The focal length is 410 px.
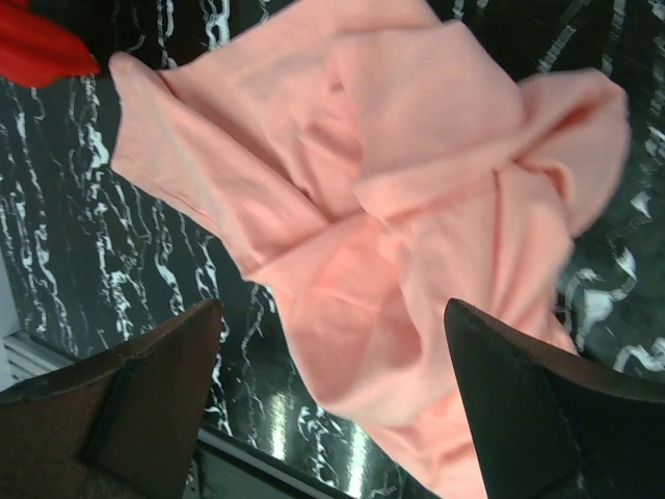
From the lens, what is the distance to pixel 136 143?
370mm

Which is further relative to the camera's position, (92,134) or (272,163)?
(92,134)

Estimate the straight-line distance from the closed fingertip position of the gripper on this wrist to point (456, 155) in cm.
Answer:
10.6

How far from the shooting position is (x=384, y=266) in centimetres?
28.8

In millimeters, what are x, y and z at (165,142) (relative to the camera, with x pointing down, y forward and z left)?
(-97, 352, 149)

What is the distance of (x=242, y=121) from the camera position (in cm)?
31.0

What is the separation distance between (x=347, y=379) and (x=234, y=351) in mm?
164

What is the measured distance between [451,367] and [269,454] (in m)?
0.29

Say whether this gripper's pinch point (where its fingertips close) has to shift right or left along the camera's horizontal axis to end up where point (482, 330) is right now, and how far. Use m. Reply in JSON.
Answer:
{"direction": "right", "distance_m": 0.042}

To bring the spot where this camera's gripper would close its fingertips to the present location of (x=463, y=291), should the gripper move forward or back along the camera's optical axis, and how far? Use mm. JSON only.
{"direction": "forward", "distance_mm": 60}

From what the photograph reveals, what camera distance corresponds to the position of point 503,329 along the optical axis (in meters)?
0.11

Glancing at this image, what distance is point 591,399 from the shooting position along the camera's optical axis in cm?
6.4

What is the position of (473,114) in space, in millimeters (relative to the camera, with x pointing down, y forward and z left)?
(-70, 203, -69)

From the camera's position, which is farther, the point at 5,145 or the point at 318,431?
the point at 5,145

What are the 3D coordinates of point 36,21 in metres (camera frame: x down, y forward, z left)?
(-0.159, 0.276, 0.205)

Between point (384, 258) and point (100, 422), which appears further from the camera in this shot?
point (384, 258)

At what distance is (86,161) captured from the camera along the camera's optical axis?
0.41 m

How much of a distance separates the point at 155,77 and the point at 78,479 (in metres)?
0.31

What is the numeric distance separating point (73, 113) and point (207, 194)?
206 mm

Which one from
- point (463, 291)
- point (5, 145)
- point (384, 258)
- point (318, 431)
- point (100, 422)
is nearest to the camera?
point (100, 422)

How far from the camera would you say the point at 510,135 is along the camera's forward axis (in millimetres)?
191

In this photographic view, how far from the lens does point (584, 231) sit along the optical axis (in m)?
0.23

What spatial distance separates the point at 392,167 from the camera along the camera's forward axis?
224mm

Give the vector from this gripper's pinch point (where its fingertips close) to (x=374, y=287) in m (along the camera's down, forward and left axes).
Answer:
(0.005, 0.144, -0.029)

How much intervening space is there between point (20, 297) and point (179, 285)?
0.34m

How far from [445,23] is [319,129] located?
0.10m

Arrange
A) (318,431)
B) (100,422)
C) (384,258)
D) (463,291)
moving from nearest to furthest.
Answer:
(100,422) < (463,291) < (384,258) < (318,431)
